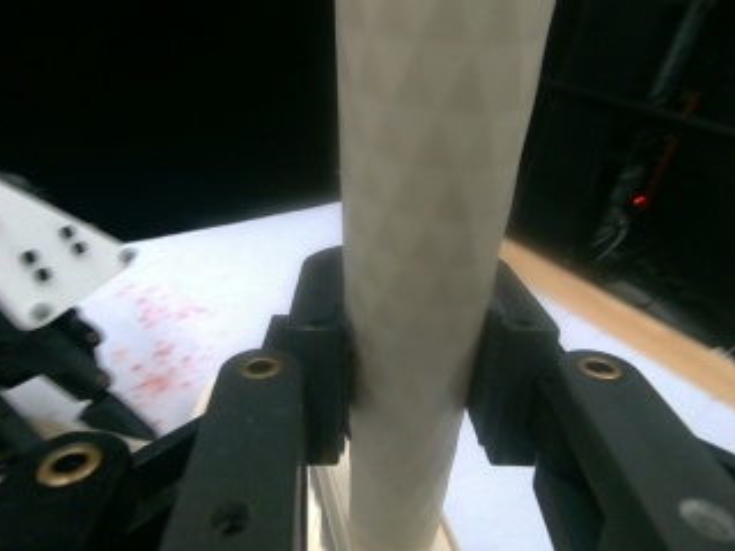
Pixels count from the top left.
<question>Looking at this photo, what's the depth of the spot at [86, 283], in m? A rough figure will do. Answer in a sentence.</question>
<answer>From the lens, the spot at [86, 283] is about 0.18 m away.</answer>
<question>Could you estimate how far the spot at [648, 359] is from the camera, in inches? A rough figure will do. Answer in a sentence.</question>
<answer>The camera sees the spot at [648, 359] at a depth of 16 in.</answer>
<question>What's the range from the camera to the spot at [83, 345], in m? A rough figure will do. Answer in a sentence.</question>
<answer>From the lens, the spot at [83, 345] is about 0.24 m away.</answer>
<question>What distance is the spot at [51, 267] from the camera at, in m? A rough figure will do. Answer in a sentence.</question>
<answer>The camera sees the spot at [51, 267] at a depth of 0.17 m.</answer>
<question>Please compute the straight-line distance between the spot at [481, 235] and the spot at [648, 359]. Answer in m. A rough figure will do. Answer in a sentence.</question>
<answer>The spot at [648, 359] lies at a distance from the spot at [481, 235] of about 0.39 m.</answer>
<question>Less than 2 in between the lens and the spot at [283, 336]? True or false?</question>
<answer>false</answer>
